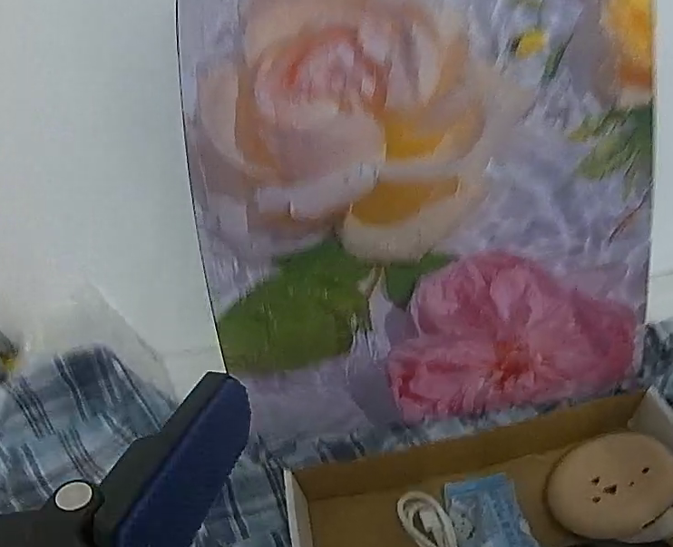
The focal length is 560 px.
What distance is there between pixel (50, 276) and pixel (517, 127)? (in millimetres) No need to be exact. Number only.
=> 378
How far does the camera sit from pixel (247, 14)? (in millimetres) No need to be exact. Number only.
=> 295
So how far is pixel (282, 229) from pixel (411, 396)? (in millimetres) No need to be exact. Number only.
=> 142
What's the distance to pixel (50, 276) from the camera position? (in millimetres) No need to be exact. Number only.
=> 423
